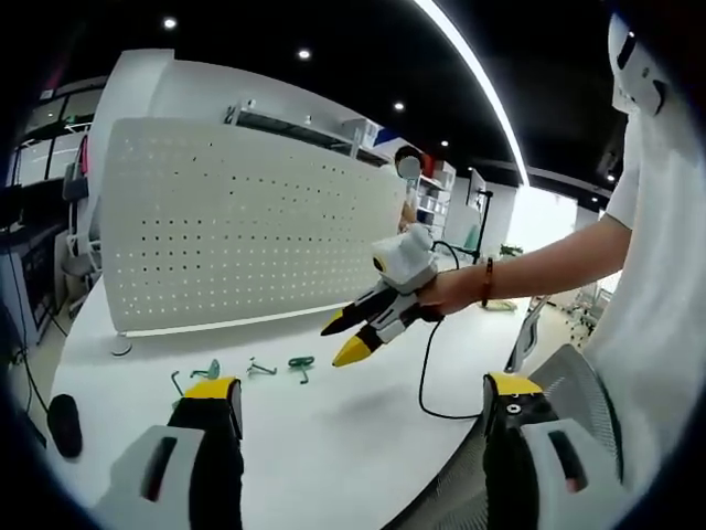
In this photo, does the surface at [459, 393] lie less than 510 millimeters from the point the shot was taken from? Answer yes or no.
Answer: yes
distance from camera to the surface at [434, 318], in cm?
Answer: It's about 33.3 centimeters away.
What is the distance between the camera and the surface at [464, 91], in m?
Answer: Roughly 2.189 meters from the viewpoint.
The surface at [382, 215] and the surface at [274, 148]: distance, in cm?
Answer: Just about 34.4 centimeters.
